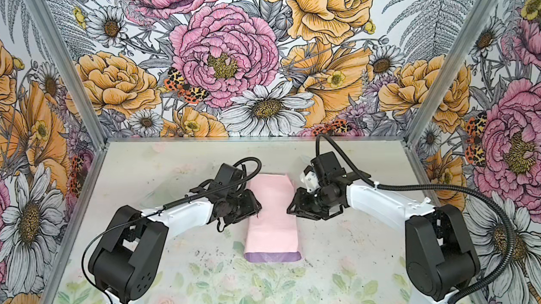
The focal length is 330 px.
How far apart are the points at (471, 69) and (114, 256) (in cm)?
108.0
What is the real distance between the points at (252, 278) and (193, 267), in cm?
16.8
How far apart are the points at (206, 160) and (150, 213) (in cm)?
65.0
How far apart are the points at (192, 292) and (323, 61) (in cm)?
80.3
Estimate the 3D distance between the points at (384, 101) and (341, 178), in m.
0.600
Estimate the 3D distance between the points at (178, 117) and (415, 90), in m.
0.848
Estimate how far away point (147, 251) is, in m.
0.510
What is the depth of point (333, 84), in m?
1.114
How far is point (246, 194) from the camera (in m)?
0.877
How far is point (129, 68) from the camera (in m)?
1.063
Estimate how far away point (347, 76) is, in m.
1.082
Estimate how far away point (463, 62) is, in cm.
100.2
